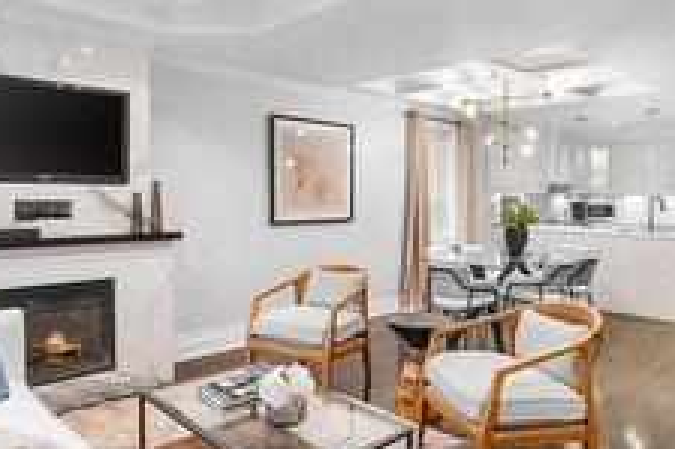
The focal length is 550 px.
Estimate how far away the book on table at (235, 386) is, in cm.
245.7
